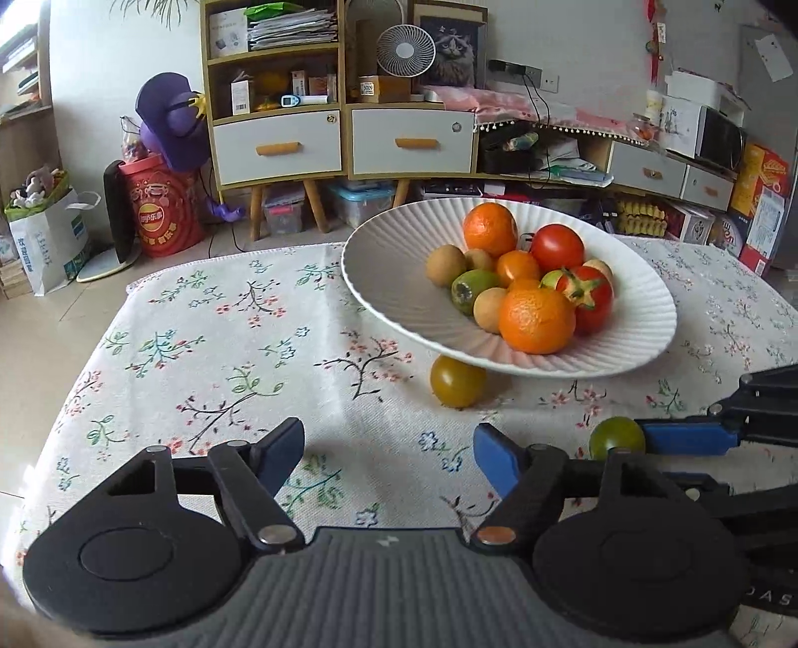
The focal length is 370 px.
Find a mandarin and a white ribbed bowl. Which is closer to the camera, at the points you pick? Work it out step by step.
Mandarin: pixel (536, 318), depth ≈ 15.2 cm
White ribbed bowl: pixel (386, 252), depth ≈ 23.4 cm
Comparison: 15.2 < 23.4
Closer: mandarin
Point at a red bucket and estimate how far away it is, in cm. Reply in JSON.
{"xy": [162, 194], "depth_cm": 92.5}
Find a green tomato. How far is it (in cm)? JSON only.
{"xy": [619, 430], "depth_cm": 13.2}
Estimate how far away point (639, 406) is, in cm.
16.8
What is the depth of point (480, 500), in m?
0.138
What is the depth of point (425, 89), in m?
0.957
